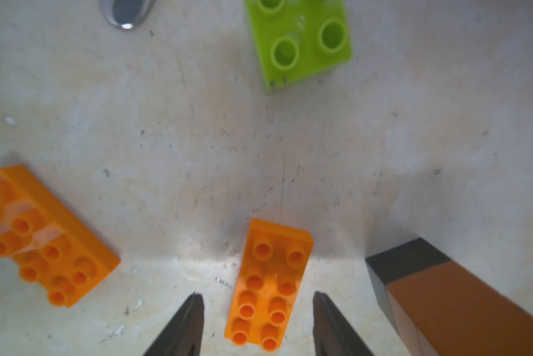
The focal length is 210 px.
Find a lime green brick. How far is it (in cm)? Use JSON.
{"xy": [294, 4], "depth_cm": 7.3}
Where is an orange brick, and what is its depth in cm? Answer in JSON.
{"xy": [33, 231], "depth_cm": 9.7}
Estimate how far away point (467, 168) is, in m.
0.105
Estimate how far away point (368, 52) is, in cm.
9.3
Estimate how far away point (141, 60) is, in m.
0.094
